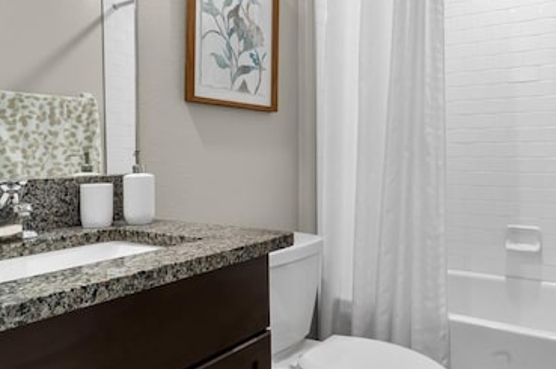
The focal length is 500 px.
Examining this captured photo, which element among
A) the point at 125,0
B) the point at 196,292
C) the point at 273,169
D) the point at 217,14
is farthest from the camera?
the point at 273,169

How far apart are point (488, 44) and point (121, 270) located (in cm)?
231

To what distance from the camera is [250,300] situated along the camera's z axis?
1.09 m

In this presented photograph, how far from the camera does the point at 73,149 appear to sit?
1392mm

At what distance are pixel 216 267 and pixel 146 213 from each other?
1.67 feet

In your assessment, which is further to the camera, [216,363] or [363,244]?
[363,244]

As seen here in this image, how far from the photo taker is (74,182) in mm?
1391

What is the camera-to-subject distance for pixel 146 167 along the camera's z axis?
1.60 m

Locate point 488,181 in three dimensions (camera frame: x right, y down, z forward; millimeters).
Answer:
(1120, -13, 2542)

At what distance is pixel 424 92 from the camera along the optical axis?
1.83 meters

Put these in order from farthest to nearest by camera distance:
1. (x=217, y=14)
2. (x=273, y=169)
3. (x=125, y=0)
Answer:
(x=273, y=169), (x=217, y=14), (x=125, y=0)

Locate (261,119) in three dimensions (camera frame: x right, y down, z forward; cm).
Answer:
(-6, -27, 206)

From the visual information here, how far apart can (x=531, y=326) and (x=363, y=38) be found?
1597 mm

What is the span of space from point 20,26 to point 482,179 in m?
2.17

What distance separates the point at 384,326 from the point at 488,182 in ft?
3.49

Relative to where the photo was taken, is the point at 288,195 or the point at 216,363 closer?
the point at 216,363

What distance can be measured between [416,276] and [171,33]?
1224 millimetres

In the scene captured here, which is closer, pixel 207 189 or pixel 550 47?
pixel 207 189

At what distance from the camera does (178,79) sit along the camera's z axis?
169 cm

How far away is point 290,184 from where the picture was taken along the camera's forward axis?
2237mm

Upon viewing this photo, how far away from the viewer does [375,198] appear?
199 cm

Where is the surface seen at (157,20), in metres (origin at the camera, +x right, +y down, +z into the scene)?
(-0.37, -0.51, 1.60)

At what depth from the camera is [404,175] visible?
6.18 feet
